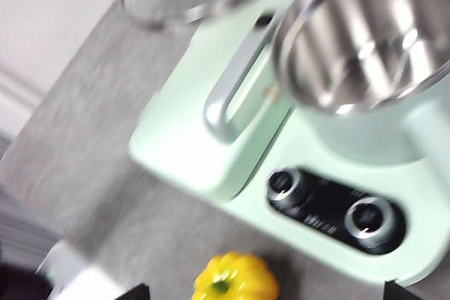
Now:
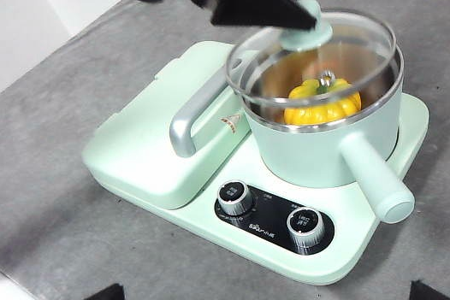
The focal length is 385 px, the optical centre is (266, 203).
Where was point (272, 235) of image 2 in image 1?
[334, 229]
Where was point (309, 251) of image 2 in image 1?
[379, 250]
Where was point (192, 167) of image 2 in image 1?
[235, 153]
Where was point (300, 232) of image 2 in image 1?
[366, 230]
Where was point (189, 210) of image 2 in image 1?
[241, 201]
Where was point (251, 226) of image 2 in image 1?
[309, 217]
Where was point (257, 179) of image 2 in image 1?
[309, 161]
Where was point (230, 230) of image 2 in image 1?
[286, 224]
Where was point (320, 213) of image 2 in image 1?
[389, 203]
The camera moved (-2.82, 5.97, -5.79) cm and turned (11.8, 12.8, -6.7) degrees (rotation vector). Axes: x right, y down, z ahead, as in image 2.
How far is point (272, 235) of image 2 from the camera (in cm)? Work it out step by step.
In image 1: (334, 229)
Lens distortion: small
Corrected for the turn = (334, 229) rotated by (-11.8, -12.8, 6.7) degrees = (240, 313)
Disparity in y = 313 - 235 = 78 px
Pixels from centre = 313 - 203 = 110 px
Depth = (focal length * move down - pixels from centre * move ahead) / disparity = (385 * 5.97 - 110 * (-5.79)) / 78 = (2298.45 - (-636.9)) / 78 = 2935.35 / 78 = 37.6 cm
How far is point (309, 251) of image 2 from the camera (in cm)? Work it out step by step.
In image 1: (379, 250)
Lens distortion: small
Corrected for the turn = (379, 250) rotated by (-11.8, -12.8, 6.7) degrees = (282, 339)
Disparity in y = 339 - 251 = 88 px
Pixels from centre = 339 - 203 = 136 px
Depth = (focal length * move down - pixels from centre * move ahead) / disparity = (385 * 5.97 - 136 * (-5.79)) / 88 = (2298.45 - (-787.44)) / 88 = 3085.89 / 88 = 35.1 cm
